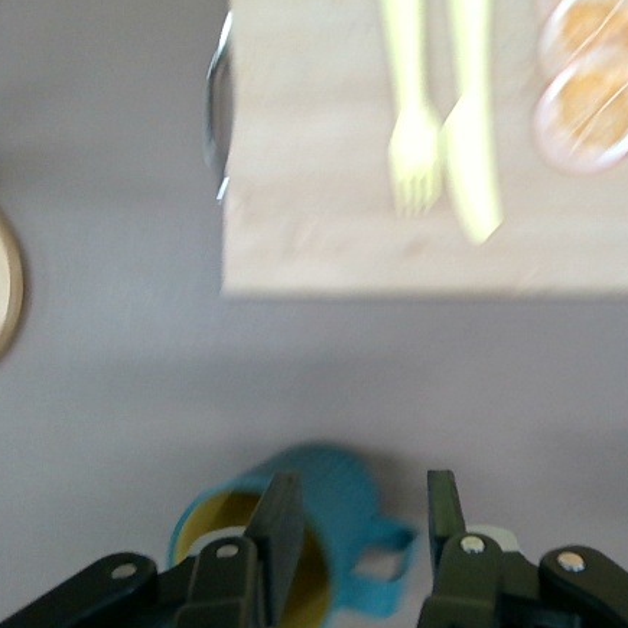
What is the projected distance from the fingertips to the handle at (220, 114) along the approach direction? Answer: Estimated 8.3 inches.
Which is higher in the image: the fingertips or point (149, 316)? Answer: In the image, point (149, 316) appears higher than the fingertips.
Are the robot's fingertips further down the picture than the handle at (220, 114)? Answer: Yes.
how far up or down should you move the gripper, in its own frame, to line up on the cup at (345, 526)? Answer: The up/down offset of the cup at (345, 526) from the tool axis, in the end effector's frame, is 2.1 inches down.
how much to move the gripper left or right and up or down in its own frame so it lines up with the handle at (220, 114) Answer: Go 4.0 inches to the left and 6.0 inches up.
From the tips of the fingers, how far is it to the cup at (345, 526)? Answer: Looks like 3.9 inches.
